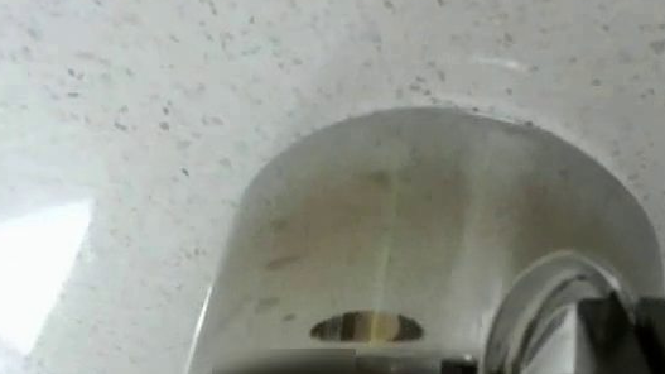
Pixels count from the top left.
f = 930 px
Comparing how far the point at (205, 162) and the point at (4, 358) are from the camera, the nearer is the point at (205, 162).
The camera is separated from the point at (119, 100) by 32.8cm.
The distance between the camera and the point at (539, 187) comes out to 28.7cm.
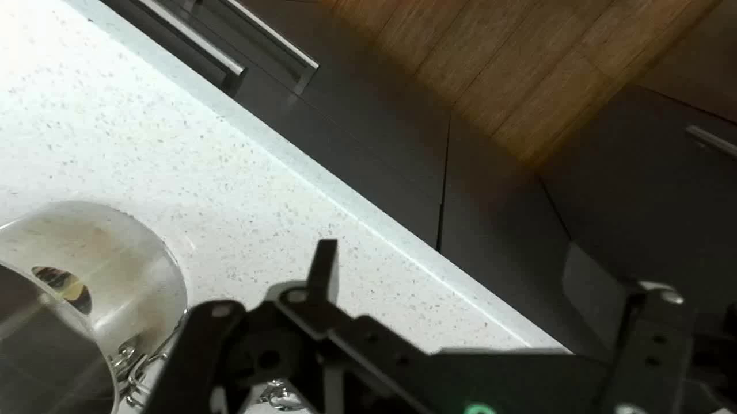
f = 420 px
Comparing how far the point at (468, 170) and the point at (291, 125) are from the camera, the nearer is the point at (291, 125).
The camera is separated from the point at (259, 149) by 31.0cm.
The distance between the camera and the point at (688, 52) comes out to 90.5cm.
